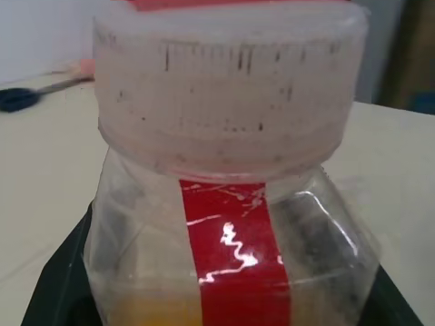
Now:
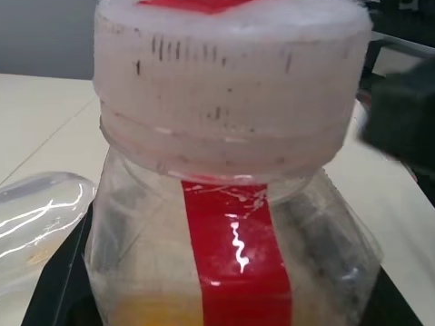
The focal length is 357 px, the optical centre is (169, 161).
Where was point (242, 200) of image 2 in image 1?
moved
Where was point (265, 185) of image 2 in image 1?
moved
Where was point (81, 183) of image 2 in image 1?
hidden
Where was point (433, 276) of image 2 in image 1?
out of view
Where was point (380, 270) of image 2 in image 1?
on the gripper
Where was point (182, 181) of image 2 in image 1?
moved
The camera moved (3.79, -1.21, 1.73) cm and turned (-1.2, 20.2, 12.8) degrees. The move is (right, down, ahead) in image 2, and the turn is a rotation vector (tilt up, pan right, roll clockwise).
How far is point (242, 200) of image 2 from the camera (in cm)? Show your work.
Same point in image 1: it moved, so can't triangulate
Estimated depth ~ 6.0 cm
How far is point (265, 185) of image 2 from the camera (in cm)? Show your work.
Same point in image 1: it moved, so can't triangulate
Estimated depth ~ 6.0 cm
